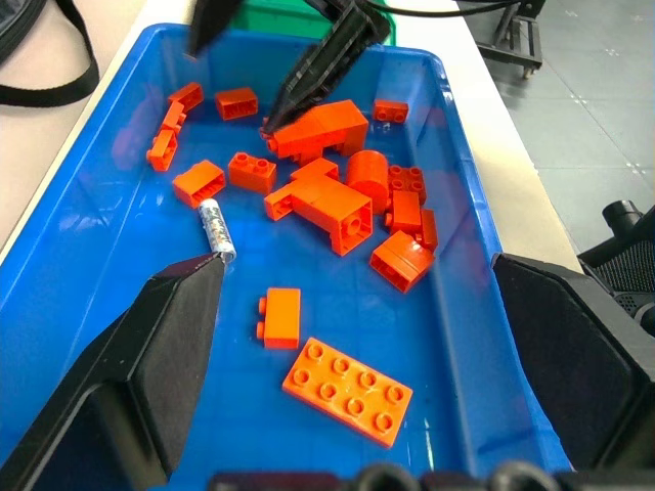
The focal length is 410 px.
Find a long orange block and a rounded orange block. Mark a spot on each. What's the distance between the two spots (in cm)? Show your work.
Long orange block: pixel (278, 329), depth: about 20.9 cm
Rounded orange block: pixel (366, 178), depth: about 26.0 cm
Gap in the image plane: about 10.0 cm
Depth gap = 26.0 - 20.9 = 5.1 cm
Total distance = sqrt(gap in the image plane^2 + depth gap^2) = sqrt(10.0^2 + 5.1^2) = 11.2 cm
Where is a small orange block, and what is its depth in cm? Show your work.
Position in the image: (325, 378)
Edge pixels: (296, 361), (401, 419)
Size in pixels = sqrt((401 - 296)^2 + (419 - 361)^2) = 120 px
Actual size: about 5.7 cm
Distance from the camera = focal length * actual size / size in pixels = 410 * 5.7 / 120 = 19.5 cm
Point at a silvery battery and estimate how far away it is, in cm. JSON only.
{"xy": [215, 225], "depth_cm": 24.6}
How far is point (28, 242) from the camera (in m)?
0.175
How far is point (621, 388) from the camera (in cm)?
5.9
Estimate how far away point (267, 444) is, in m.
0.189
